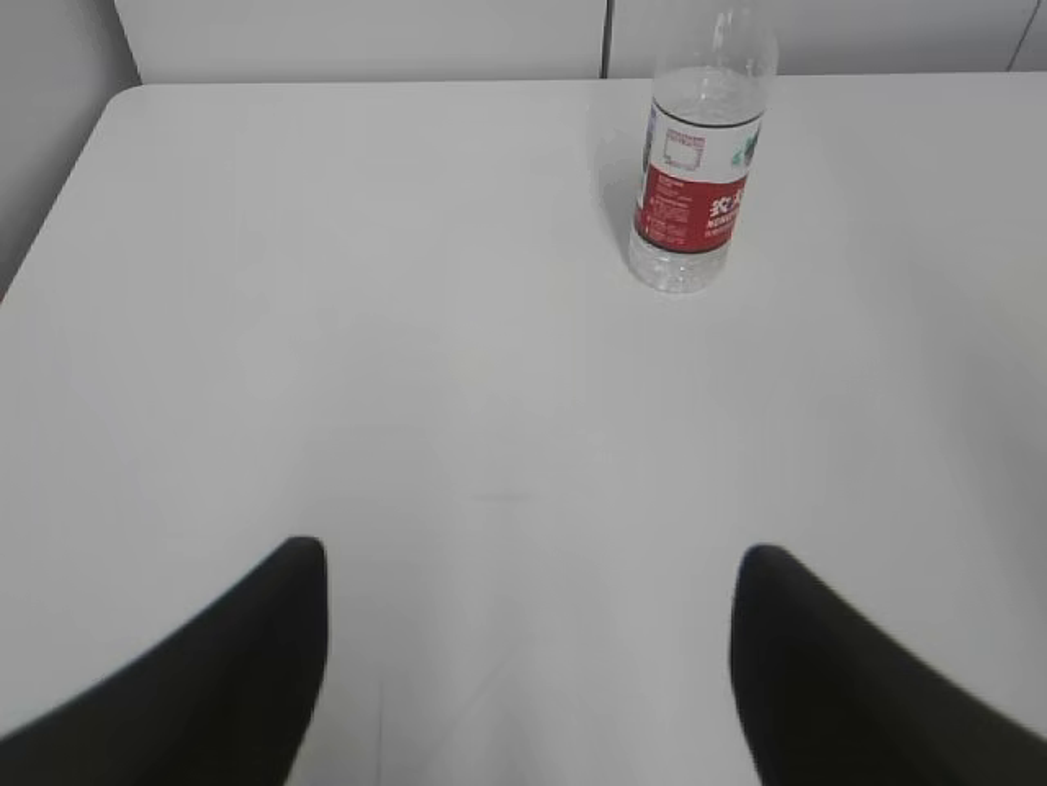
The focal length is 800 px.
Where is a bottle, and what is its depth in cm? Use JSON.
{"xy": [717, 58], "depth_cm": 41.0}
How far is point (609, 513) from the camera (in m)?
0.395
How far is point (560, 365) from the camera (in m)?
0.465
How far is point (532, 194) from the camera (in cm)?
58.5
